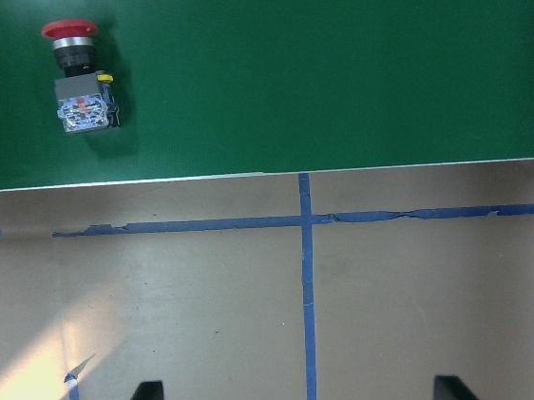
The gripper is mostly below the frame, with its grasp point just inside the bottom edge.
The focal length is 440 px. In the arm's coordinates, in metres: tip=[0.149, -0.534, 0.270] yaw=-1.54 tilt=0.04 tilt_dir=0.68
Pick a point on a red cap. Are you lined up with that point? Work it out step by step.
Red cap: at (67, 28)
Where the gripper would land: (283, 264)
Gap right in the image ≈ -0.157 m
Gap up in the image ≈ 0.196 m
Image right, in the arm's axes = (cos(yaw), sin(yaw)) = (cos(-1.54), sin(-1.54)) = (0.031, -1.000)
Image up, in the arm's axes = (-sin(yaw), cos(yaw)) = (1.000, 0.031)
Move = gap right · image right + gap up · image up = -0.157 · (0.031, -1.000) + 0.196 · (1.000, 0.031) = (0.191, 0.163) m
New position = tip + move = (0.149, -0.534) + (0.191, 0.163) = (0.340, -0.371) m
Length of the move = √(0.191² + 0.163²) = 0.251 m
Lined up (within 0.02 m)? 0.251 ≥ 0.02, so no
